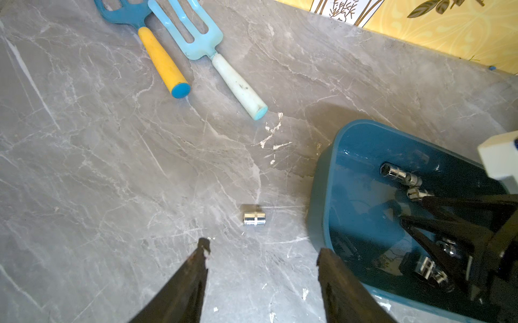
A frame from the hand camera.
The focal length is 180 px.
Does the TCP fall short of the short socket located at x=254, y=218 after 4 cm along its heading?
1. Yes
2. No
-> 1
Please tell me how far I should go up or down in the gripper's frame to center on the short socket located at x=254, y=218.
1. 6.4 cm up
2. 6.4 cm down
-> 2
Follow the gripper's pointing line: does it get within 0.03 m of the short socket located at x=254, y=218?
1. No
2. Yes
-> 1
